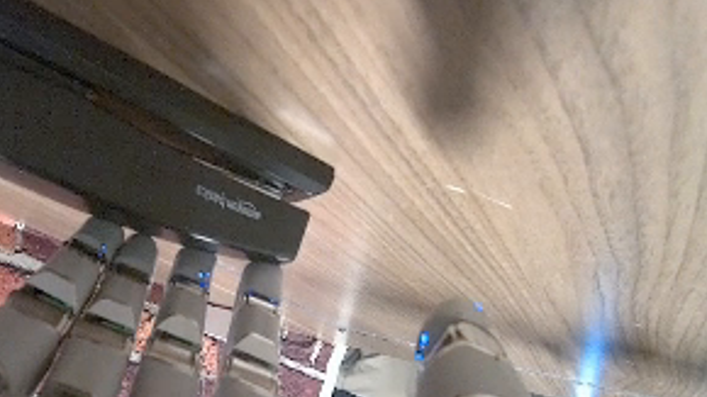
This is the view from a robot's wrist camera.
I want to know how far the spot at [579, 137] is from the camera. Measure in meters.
0.111 meters
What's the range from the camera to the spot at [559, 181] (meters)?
0.125 meters
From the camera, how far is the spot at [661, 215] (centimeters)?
13.2 centimeters
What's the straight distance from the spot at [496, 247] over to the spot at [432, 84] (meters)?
0.073 meters
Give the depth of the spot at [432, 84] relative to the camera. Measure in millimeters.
102 millimeters
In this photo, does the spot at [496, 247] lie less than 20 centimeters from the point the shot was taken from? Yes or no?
Yes
